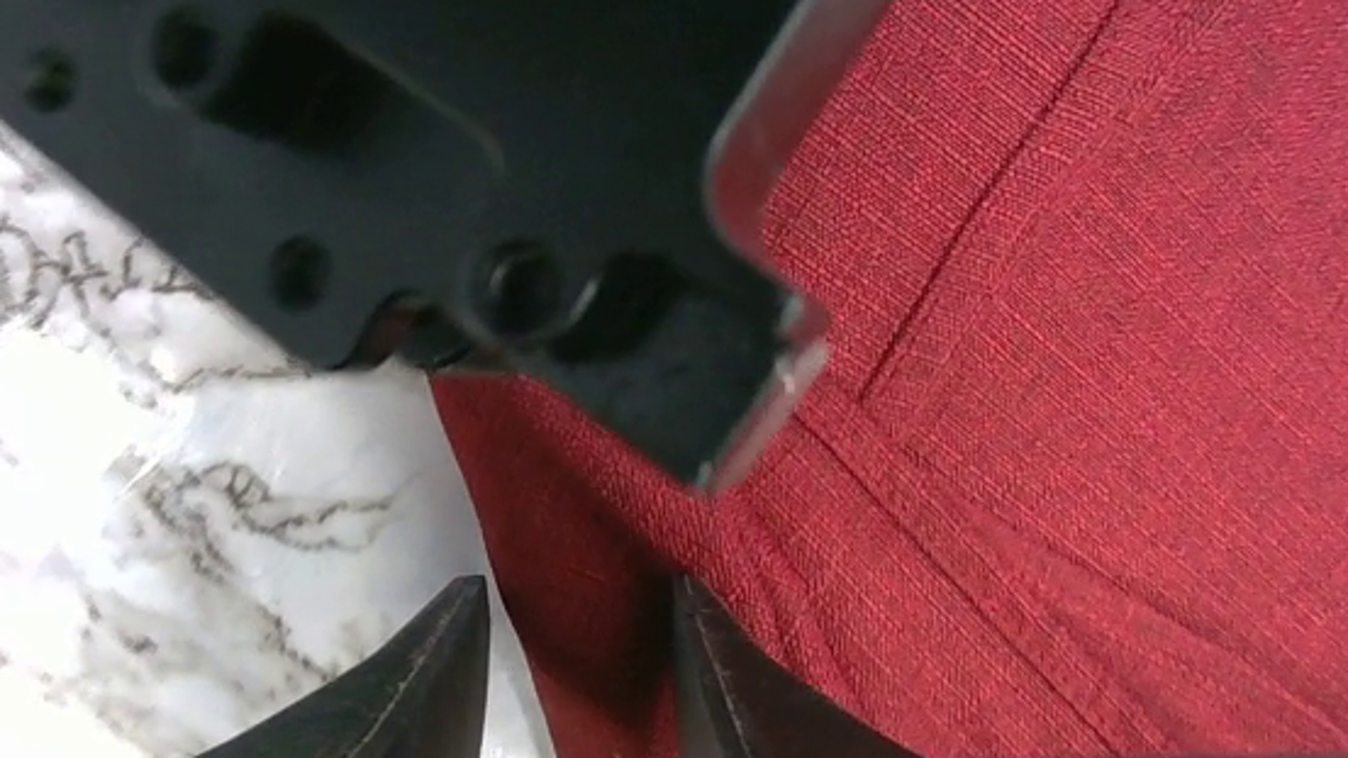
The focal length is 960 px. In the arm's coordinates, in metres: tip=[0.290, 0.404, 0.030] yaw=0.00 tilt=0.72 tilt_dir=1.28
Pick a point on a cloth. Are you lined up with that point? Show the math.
Cloth: pixel (1066, 517)
Spot straight below the gripper: (570, 592)
Error right in the image ~ 0.094 m
Error up in the image ~ 0.005 m
Image right, in the arm's axes = (cos(yaw), sin(yaw)) = (cos(0.00), sin(0.00)) = (1.000, 0.000)
Image up, in the arm's axes = (-sin(yaw), cos(yaw)) = (0.000, 1.000)
Move = error right * image right + error up * image up = 0.094 * (1.000, 0.000) + 0.005 * (0.000, 1.000) = (0.094, 0.005) m
Goal = tip + move = (0.290, 0.404) + (0.094, 0.005) = (0.384, 0.409) m
Distance to move = sqrt(0.094**2 + 0.005**2) = 0.094 m
Lined up (within 0.02 m)? 0.094 >= 0.02, so no
